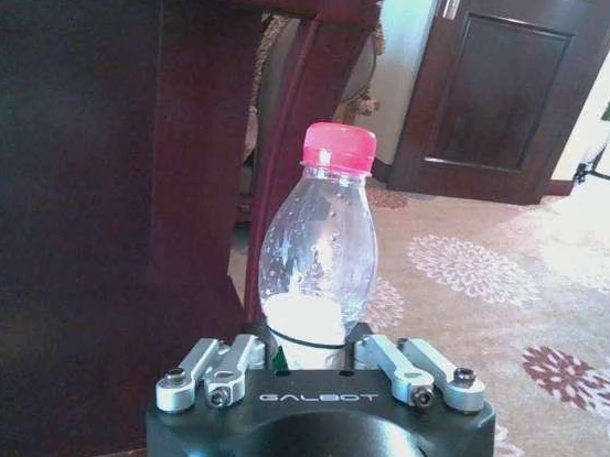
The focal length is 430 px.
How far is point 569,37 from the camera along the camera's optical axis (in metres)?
1.943

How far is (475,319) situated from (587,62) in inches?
58.69

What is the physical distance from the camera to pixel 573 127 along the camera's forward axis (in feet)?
7.096

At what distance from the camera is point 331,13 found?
0.418 m

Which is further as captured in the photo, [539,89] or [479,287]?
[539,89]

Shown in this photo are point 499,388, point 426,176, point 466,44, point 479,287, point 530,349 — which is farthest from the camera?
point 426,176

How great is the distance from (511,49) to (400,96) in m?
0.491

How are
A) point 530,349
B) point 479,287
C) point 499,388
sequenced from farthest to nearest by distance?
point 479,287 → point 530,349 → point 499,388

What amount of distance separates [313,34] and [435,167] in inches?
70.49

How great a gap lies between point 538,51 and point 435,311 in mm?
1391

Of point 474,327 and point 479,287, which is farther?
point 479,287

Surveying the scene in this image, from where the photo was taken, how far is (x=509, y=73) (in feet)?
6.423

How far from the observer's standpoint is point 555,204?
2427 mm

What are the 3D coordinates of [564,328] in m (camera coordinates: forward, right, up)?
(1.306, 0.766, -0.298)

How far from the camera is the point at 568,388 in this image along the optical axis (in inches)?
41.95

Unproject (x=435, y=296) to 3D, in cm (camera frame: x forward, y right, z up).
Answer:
(131.8, 39.1, -20.6)

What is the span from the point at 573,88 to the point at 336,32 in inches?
81.59

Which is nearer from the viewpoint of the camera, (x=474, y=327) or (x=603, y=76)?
(x=474, y=327)

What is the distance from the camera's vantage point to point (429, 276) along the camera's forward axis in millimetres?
1424

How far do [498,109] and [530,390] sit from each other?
4.625 ft

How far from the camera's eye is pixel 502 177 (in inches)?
86.93

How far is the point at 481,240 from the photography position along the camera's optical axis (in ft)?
5.825

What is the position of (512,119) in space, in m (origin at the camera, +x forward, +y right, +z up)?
(2.070, 0.970, 0.512)
